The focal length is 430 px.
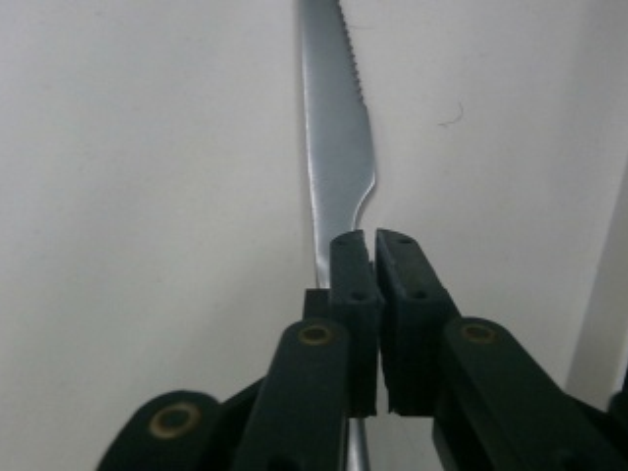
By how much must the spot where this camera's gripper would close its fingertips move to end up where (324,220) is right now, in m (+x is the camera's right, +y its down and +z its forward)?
(-0.012, -0.012, 0.022)

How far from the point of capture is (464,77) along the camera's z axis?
0.144 metres

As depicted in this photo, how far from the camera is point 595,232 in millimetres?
137

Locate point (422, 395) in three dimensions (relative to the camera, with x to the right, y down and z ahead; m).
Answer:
(0.020, 0.029, 0.077)

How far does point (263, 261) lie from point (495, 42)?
11.1 cm

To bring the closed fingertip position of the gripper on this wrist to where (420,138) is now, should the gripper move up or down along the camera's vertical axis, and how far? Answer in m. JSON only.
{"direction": "up", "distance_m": 0.040}

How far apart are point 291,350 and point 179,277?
0.076 m

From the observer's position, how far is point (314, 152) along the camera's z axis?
5.47 inches

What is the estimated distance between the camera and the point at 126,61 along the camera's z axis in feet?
0.463

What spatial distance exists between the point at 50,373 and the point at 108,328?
20 millimetres

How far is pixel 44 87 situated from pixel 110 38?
1.03 inches

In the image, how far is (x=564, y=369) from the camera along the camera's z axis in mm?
129

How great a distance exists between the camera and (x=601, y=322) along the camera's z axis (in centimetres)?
12.8

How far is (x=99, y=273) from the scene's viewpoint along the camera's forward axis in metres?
0.131

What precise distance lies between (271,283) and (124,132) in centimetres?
6.7

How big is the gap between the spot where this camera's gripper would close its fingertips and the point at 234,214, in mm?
48

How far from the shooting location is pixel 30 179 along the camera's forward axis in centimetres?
13.4

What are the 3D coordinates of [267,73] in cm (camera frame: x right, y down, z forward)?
(-1.5, -5.4, 14.3)

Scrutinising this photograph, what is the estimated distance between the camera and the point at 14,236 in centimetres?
13.1

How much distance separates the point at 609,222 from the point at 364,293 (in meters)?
0.109

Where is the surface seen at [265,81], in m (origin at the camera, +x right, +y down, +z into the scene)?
(-0.016, -0.051, 0.142)

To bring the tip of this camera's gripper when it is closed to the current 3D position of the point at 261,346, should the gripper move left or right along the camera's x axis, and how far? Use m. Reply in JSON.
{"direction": "left", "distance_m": 0.031}
